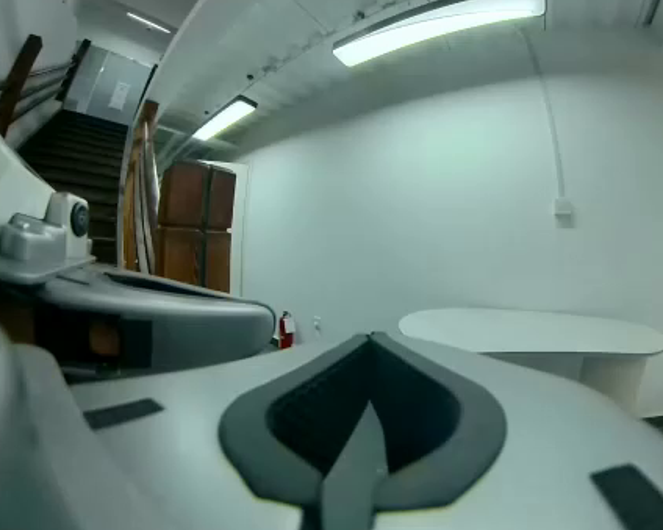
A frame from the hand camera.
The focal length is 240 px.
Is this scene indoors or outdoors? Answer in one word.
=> Indoors
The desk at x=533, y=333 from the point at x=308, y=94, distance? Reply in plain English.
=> They're about 2.60 m apart.
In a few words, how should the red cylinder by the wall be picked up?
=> Upright, by its handle, without squeezing the lever
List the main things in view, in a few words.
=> staircase, ceiling lights, brown door, fire extinguisher, white table
